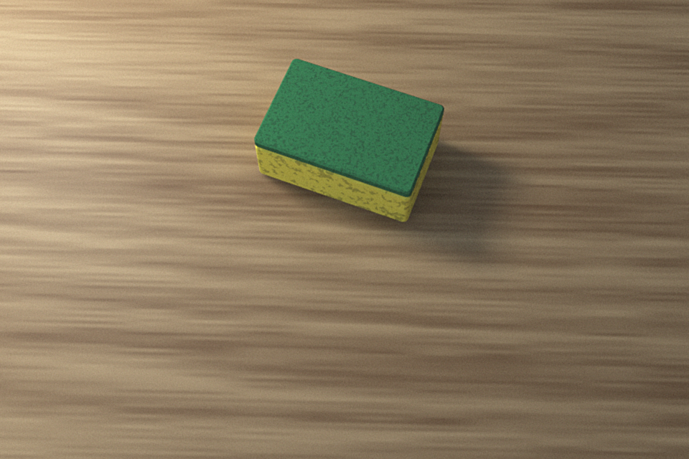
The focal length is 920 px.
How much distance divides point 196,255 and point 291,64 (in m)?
0.116

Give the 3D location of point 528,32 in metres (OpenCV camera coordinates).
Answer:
(0.111, -0.119, 0.555)

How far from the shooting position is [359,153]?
0.478m

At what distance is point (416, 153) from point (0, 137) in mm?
239

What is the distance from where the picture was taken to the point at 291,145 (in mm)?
480

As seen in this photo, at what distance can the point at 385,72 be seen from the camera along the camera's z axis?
1.781 feet

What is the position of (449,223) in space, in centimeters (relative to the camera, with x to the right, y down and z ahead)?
(5.7, -0.3, 50.2)

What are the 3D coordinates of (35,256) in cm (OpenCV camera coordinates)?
(-16.6, 1.4, 49.4)

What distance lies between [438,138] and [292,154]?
8.7 cm

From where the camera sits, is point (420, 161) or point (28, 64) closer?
point (420, 161)

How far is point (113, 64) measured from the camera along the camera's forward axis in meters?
0.545

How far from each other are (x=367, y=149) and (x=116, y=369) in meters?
0.171

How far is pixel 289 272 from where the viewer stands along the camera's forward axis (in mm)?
490

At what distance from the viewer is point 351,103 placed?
1.611 feet

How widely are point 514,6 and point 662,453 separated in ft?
0.904

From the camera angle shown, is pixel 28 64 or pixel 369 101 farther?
pixel 28 64

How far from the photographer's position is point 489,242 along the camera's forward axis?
19.57 inches

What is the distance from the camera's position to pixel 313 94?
0.493 metres

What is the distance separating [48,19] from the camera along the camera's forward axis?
1.834ft

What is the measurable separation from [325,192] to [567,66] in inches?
6.57
